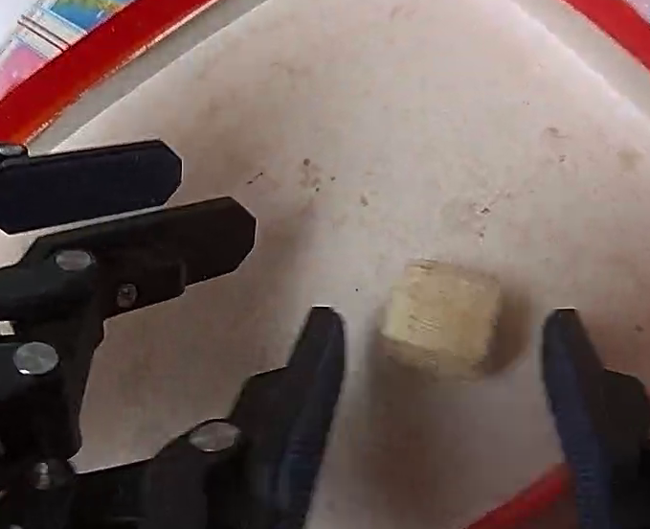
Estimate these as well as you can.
> Point [513, 473] and point [461, 108]: which one is nearer to the camera?
point [513, 473]
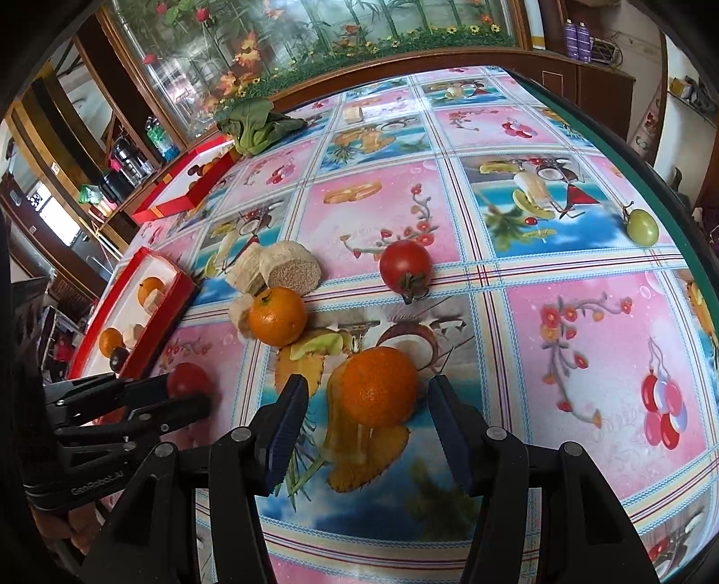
> Point [404, 434] and point [288, 177]: which one is nearer to the camera?
point [404, 434]
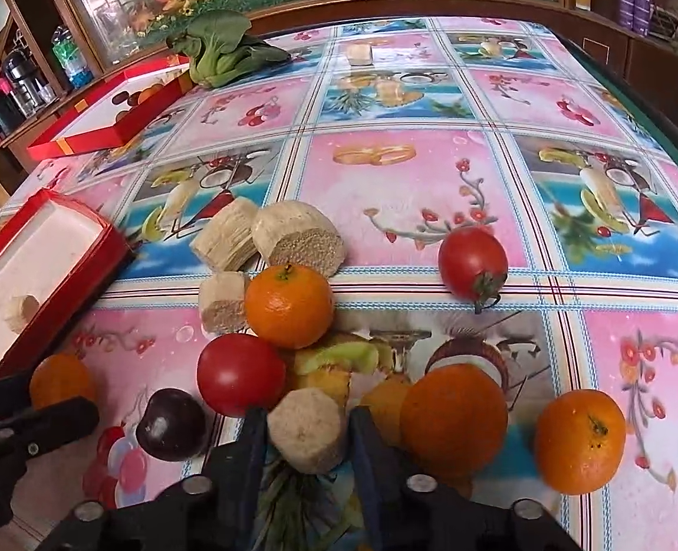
> Point [391, 331] and point [37, 207]: which one is nearer to the camera?
point [391, 331]
